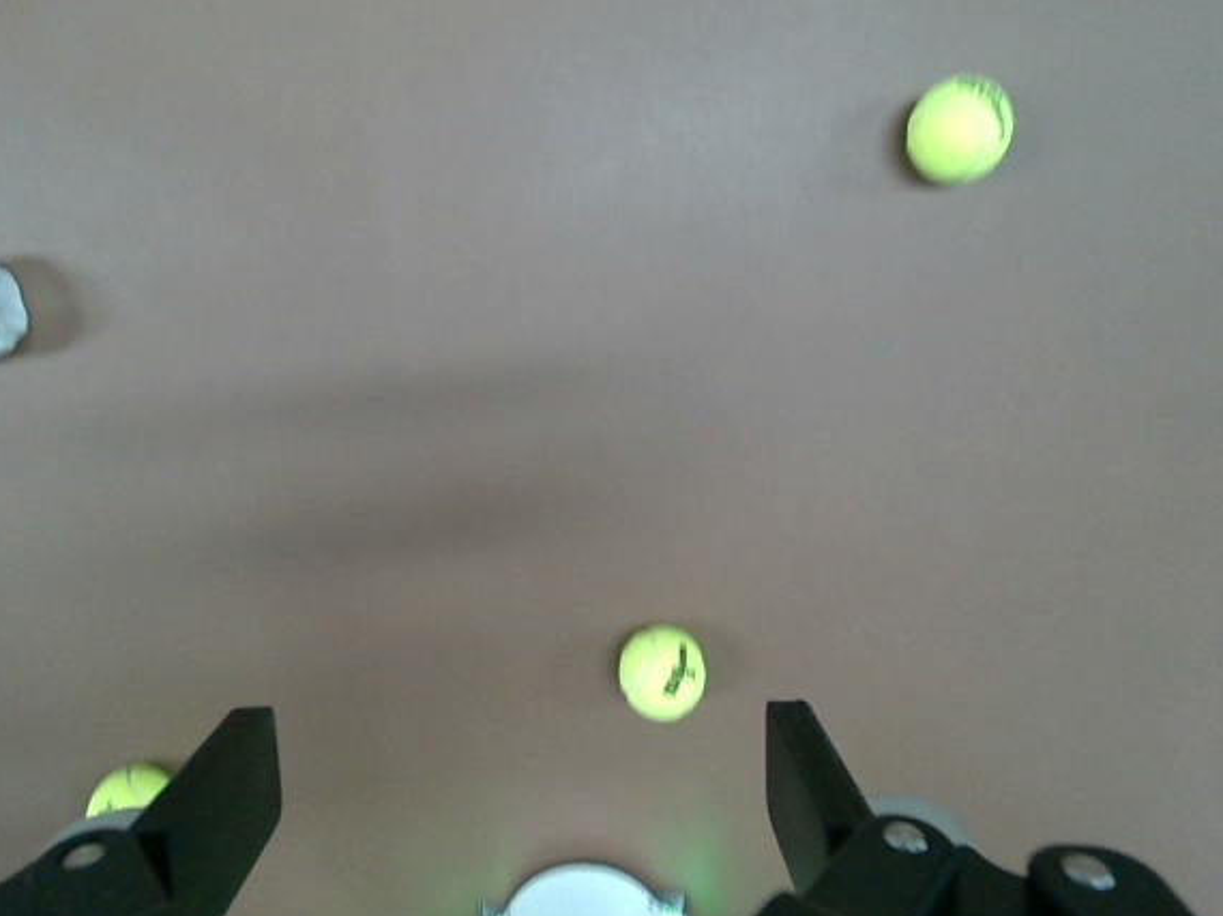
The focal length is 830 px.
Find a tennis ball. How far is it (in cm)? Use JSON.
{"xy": [962, 121], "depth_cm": 53.8}
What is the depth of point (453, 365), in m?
0.64
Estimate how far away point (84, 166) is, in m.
0.61
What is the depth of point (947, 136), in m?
0.55
